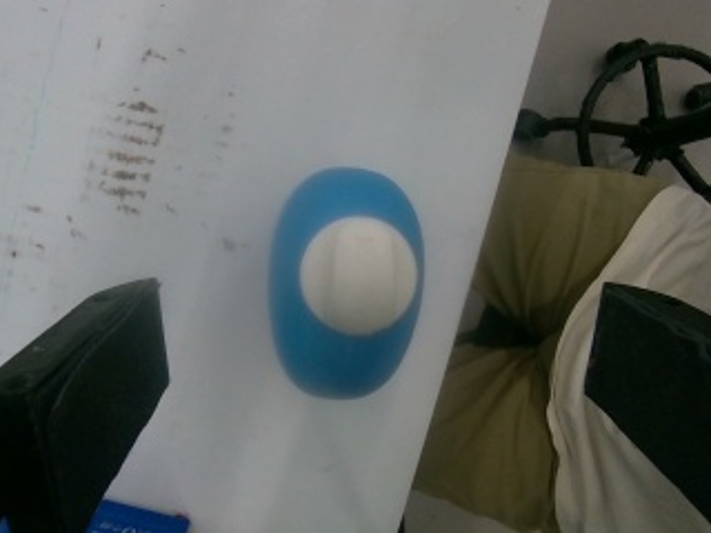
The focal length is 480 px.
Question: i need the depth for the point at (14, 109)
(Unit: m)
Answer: 0.291

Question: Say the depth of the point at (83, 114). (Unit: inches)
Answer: 11.7

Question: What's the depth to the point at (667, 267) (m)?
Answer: 0.442

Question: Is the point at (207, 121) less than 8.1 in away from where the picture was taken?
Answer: no

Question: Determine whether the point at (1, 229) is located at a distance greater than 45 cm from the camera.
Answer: no

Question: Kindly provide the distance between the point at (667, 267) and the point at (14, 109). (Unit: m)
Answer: 0.525

